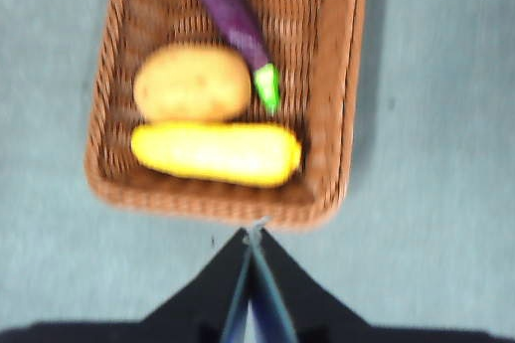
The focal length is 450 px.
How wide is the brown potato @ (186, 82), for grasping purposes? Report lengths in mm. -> roughly 55 mm
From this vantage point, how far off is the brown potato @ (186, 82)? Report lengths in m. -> roughly 0.323 m
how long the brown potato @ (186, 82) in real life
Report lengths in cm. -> roughly 8.7 cm
